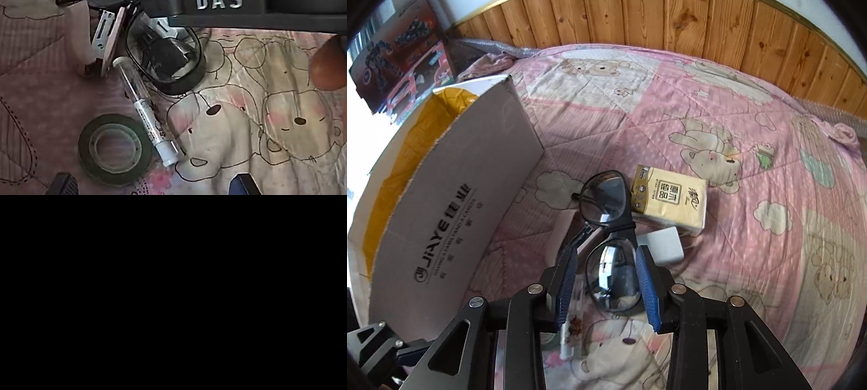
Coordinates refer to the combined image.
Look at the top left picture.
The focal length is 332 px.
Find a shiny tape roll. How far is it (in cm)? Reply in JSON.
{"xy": [116, 149], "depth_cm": 21.1}
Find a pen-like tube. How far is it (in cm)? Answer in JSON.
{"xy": [151, 120], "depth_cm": 21.6}
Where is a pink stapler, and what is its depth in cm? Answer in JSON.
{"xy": [94, 41], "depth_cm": 23.4}
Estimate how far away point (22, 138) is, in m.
0.203
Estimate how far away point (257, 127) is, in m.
0.251
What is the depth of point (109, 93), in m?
0.236
